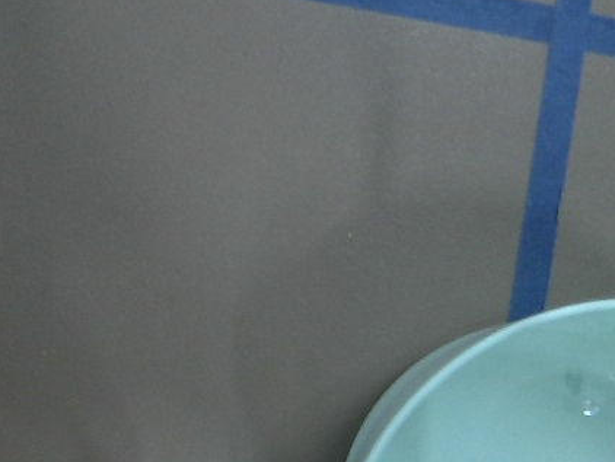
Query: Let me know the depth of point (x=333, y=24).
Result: roughly 6.9 inches
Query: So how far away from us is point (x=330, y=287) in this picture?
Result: roughly 6.9 inches
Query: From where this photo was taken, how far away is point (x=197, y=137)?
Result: roughly 6.7 inches
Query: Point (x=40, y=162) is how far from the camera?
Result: roughly 6.5 inches
